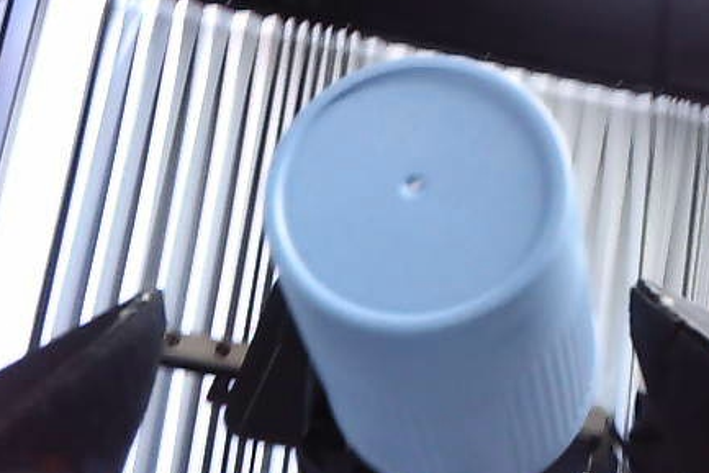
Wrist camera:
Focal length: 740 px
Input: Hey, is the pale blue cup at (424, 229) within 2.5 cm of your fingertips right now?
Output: Yes
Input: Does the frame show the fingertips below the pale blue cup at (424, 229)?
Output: Yes
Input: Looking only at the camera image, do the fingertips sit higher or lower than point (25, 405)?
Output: Higher
